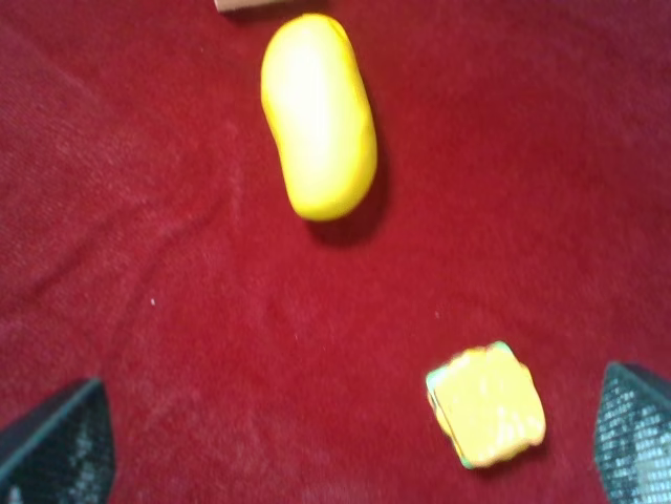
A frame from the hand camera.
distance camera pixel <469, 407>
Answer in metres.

approx. 0.348 m

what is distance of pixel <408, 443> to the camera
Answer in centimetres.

approx. 37.1 cm

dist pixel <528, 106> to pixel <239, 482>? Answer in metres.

approx. 0.290 m

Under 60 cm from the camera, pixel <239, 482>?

yes

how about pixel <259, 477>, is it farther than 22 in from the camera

no

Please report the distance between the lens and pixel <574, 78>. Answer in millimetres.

approx. 417 mm

